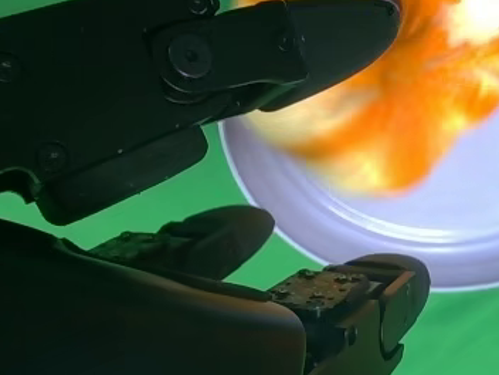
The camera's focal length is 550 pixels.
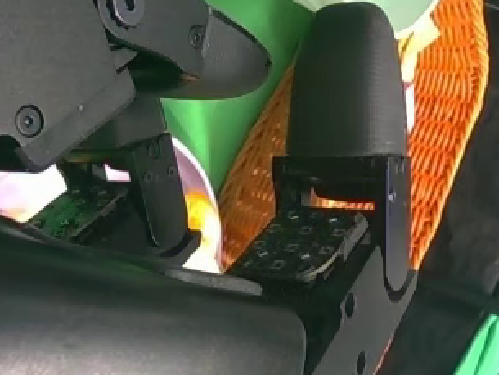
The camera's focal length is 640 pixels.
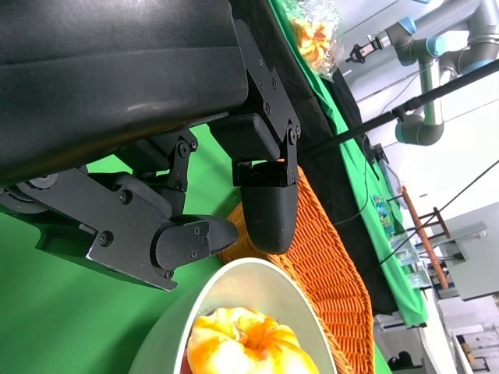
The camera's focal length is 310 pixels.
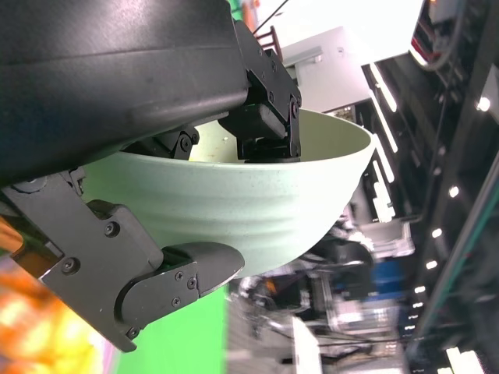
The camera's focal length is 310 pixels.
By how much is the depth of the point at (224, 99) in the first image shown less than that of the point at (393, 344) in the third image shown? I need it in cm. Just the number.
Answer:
215.9
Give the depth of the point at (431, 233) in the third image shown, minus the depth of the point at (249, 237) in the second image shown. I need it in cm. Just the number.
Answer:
97.3
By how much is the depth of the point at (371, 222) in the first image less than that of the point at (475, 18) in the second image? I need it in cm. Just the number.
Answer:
18.5
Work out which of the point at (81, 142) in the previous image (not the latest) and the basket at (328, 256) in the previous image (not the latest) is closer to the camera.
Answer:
point at (81, 142) in the previous image (not the latest)
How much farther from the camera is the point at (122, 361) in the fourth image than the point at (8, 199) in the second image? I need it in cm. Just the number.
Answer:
16.6
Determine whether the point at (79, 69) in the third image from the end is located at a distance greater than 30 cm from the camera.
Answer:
No
